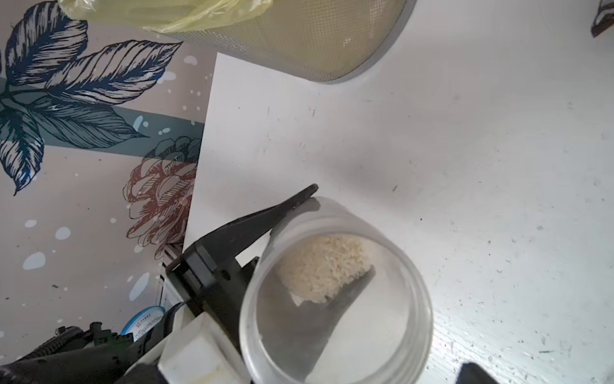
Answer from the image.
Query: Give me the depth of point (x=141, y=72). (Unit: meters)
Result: 0.616 m
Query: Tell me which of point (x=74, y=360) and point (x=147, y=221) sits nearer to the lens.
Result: point (x=74, y=360)
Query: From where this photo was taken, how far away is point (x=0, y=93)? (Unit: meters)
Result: 0.491 m
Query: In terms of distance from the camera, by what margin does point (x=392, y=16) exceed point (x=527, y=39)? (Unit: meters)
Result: 0.060 m
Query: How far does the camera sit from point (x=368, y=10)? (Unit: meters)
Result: 0.332 m
